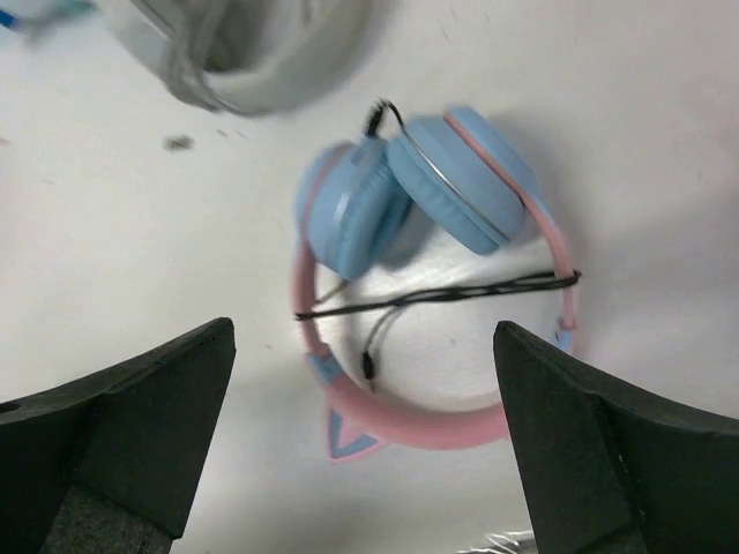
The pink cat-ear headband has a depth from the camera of 8.7 inches.
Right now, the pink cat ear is 7.3 inches from the gripper tips.
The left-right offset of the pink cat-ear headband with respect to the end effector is 1.6 inches right.
